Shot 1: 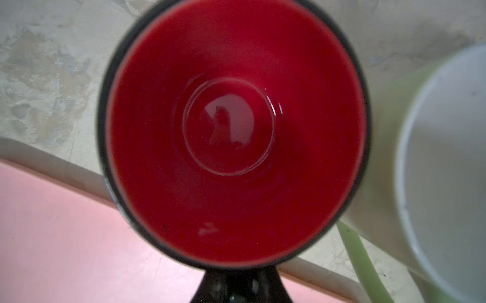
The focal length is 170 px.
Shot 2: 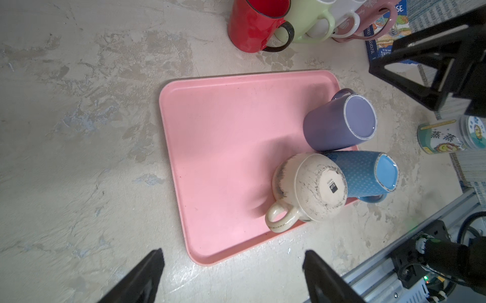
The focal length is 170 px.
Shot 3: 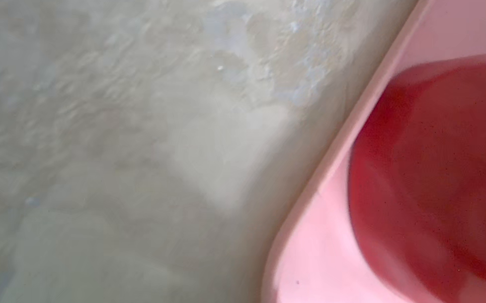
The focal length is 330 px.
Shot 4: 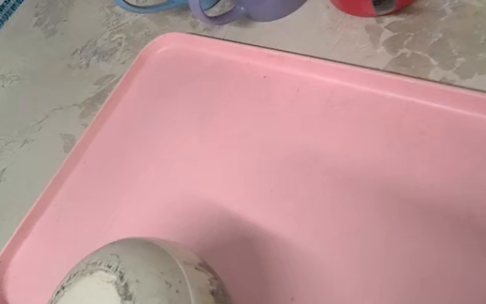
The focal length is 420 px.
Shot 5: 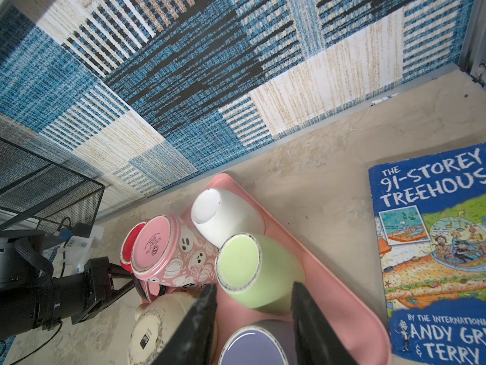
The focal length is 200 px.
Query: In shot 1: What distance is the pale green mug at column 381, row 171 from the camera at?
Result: 6 cm
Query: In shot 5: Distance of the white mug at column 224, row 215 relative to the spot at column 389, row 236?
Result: 19 cm
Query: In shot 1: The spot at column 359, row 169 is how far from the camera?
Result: 6 cm
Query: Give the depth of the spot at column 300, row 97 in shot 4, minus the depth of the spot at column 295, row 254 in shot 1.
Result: 25 cm
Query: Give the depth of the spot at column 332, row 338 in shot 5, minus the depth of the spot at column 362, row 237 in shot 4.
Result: -19 cm
